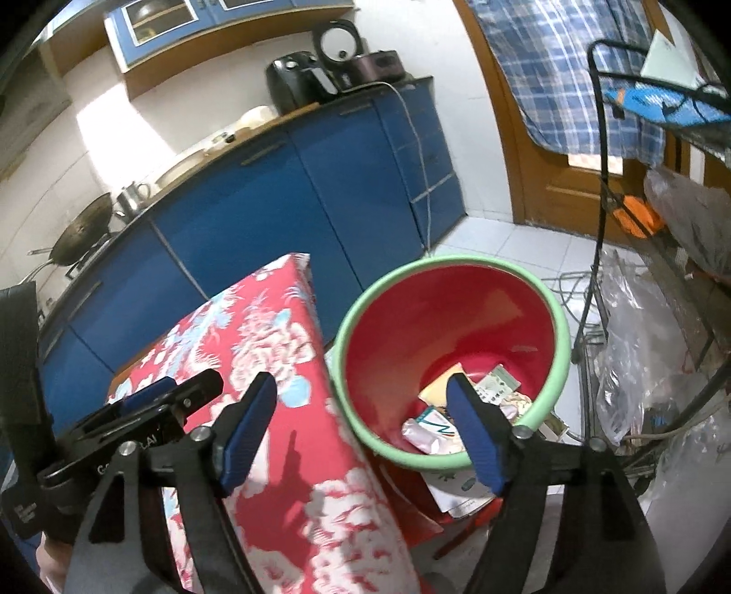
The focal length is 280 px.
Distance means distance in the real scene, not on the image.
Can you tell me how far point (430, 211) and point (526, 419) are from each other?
3.890 ft

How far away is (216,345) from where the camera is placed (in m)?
0.375

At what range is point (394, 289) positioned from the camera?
35.6cm

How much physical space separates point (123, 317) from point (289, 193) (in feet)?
2.017

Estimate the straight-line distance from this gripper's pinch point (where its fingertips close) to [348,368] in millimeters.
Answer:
191

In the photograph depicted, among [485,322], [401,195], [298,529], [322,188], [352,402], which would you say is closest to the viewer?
[298,529]

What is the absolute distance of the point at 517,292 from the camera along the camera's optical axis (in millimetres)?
289

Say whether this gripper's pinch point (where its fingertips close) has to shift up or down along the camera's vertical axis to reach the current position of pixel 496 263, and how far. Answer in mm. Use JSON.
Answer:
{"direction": "up", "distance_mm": 82}

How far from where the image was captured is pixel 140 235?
540 millimetres

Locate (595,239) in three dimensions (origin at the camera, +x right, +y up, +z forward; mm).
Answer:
(1062, 293, 931)

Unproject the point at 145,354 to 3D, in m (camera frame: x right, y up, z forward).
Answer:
(-0.487, -0.115, 0.485)

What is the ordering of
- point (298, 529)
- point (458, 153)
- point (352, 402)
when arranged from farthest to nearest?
point (458, 153) → point (352, 402) → point (298, 529)

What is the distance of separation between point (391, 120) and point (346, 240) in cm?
52.7

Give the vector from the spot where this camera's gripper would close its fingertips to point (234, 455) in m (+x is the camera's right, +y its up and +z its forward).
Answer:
(-0.040, -0.009, -0.061)

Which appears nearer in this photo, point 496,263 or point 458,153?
point 496,263

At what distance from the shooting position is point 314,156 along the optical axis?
799 millimetres

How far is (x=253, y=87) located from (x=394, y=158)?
792 mm

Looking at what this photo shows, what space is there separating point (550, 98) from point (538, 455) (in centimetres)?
121.4

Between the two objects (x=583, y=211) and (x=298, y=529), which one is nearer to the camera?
(x=298, y=529)

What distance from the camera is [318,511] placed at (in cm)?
16.1

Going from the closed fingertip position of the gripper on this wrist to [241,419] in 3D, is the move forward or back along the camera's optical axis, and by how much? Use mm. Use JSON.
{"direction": "back", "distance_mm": 48}

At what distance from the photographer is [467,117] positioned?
101.2 centimetres

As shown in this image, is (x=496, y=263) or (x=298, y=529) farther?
(x=496, y=263)

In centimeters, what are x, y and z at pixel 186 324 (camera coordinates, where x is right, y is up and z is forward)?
(-35.0, -4.2, 47.8)

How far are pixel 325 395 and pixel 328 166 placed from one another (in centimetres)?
80.7

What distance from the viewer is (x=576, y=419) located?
0.538 m

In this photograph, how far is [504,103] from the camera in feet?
2.714
